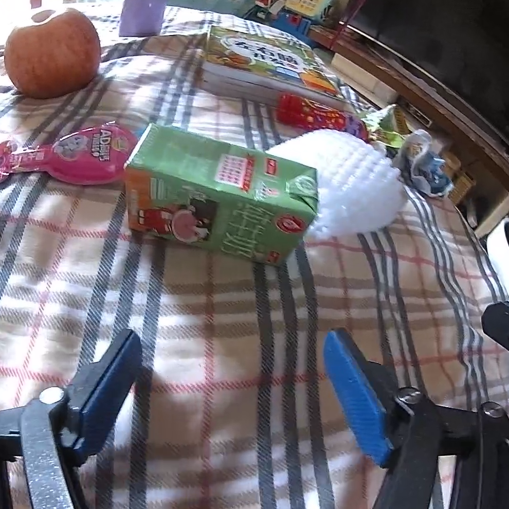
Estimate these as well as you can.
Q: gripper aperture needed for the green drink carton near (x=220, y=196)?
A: 5.3 cm
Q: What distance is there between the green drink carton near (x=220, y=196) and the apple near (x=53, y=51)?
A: 20.8 cm
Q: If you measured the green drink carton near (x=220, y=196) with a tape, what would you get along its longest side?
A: 8.4 cm
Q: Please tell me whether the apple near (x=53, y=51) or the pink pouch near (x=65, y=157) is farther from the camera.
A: the apple
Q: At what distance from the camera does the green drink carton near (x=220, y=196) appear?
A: 13.1 cm
